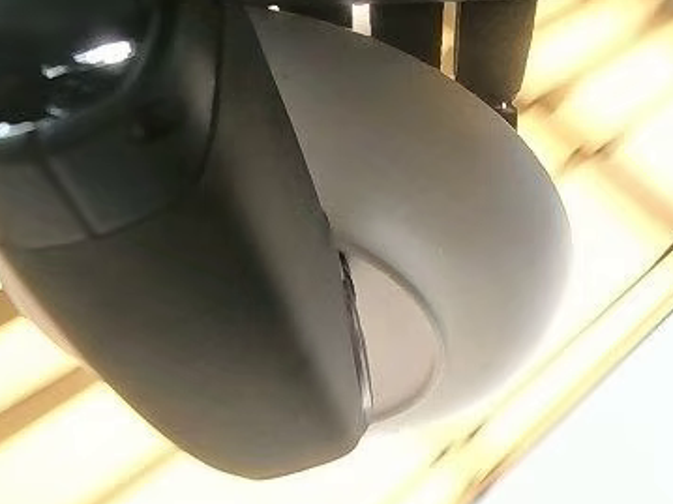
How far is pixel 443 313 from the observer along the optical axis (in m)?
0.133

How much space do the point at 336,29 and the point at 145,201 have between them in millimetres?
72

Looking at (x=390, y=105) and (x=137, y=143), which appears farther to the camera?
(x=390, y=105)

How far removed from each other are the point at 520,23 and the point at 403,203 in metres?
0.052

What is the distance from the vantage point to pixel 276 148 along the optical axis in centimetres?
6.9

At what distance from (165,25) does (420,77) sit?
7.6 cm

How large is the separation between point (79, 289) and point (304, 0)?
6.2 cm

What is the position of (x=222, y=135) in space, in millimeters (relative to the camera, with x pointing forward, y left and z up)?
(58, 12, 12)

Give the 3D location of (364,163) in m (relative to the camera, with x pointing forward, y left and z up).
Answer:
(0.115, -0.006, 0.018)

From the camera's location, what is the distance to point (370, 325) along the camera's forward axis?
0.134 metres

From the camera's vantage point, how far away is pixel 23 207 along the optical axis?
56 mm

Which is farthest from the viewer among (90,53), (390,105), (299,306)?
(390,105)

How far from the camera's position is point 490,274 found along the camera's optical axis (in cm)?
12.9

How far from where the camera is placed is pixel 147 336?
0.073 metres

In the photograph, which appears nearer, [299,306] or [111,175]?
[111,175]

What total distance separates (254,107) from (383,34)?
6.3 centimetres

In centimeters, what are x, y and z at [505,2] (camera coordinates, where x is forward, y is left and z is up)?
(11.6, -3.6, 5.2)

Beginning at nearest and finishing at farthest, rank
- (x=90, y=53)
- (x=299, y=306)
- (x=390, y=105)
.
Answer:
1. (x=90, y=53)
2. (x=299, y=306)
3. (x=390, y=105)

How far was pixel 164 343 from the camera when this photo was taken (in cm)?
7.6

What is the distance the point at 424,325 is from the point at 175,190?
3.52 inches

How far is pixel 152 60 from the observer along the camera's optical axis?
50 mm

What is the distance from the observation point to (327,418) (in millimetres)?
99

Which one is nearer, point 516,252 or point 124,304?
point 124,304
